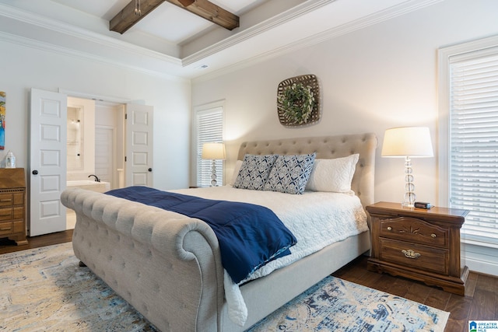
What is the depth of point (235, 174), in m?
3.870
